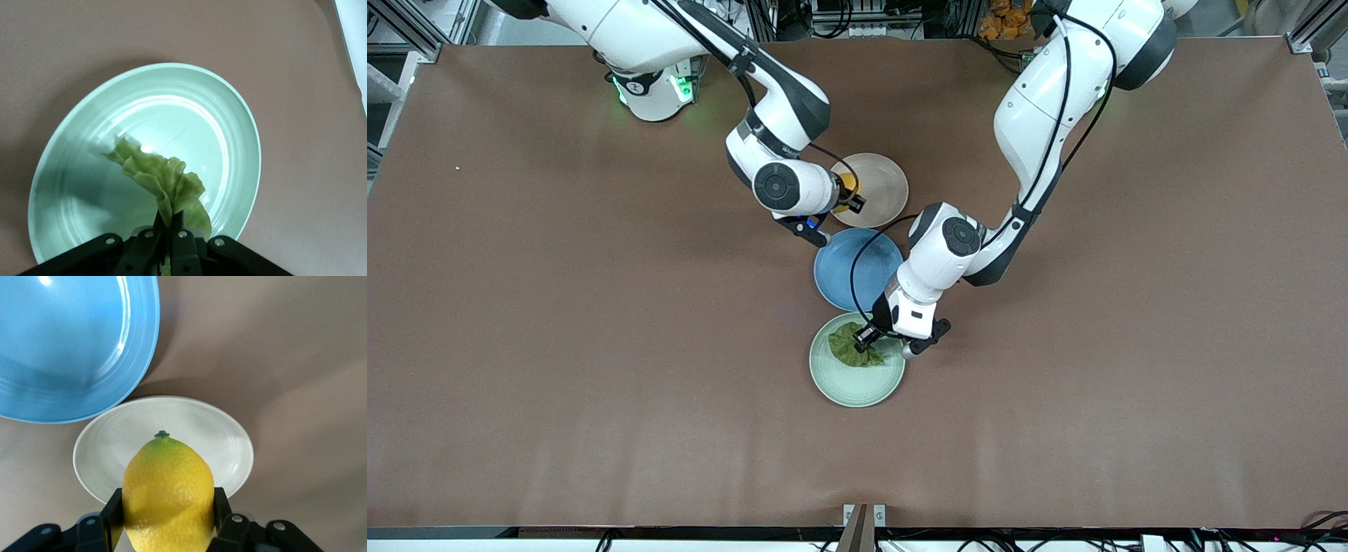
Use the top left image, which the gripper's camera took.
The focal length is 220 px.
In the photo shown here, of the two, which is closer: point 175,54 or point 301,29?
point 175,54

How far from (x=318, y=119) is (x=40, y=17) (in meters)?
0.35

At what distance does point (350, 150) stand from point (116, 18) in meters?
0.45

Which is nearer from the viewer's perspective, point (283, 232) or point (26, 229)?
point (26, 229)

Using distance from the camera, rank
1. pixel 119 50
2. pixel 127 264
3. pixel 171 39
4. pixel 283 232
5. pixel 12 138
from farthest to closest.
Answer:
pixel 283 232 → pixel 171 39 → pixel 119 50 → pixel 12 138 → pixel 127 264

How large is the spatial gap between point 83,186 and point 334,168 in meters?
0.40

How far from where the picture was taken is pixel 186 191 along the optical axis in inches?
5.76

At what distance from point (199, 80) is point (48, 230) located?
14.4 cm

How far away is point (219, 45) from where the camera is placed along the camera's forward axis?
0.672ft

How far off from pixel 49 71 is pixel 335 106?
0.38 m

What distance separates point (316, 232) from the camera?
1.292 ft

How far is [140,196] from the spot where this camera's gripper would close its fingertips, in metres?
0.03

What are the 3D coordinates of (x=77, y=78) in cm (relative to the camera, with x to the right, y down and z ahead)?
(-7.2, -4.1, 14.7)

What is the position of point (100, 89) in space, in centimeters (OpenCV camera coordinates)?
(-4.8, -2.9, 12.7)

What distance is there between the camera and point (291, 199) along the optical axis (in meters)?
0.32

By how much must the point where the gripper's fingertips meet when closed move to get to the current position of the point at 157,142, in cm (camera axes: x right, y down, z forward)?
(-1.2, -6.0, 1.6)

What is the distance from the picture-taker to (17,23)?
0.412 ft

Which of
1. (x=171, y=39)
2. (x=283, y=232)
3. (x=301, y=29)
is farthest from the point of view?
(x=283, y=232)

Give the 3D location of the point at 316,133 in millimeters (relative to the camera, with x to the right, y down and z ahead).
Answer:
(195, -10, 329)

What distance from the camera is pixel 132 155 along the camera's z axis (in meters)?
0.15

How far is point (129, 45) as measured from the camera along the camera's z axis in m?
0.16

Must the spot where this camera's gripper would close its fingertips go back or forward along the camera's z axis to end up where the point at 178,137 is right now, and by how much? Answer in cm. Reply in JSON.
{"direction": "forward", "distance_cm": 2.6}

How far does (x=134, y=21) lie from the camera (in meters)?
0.16

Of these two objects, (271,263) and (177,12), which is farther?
(177,12)

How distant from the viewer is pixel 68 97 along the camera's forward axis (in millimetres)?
146

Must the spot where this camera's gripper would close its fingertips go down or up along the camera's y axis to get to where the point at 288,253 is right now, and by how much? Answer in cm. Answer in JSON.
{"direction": "down", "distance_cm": 11.8}
